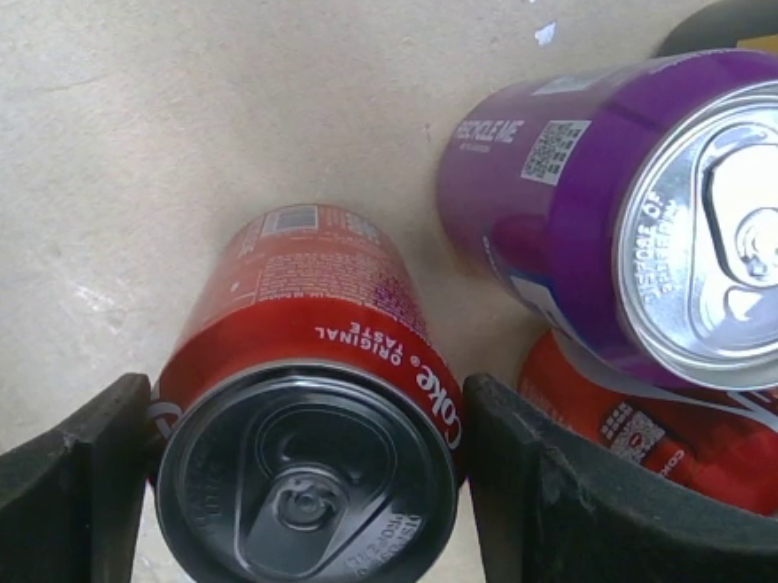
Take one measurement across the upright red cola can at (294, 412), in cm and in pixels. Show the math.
Physical size ~ 5.6 cm
Opposite edges: (153, 412), (458, 412)
Size in the image = 458 - 153 = 305 px
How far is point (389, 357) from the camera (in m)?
0.121
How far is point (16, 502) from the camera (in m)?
0.081
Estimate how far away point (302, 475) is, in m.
0.119
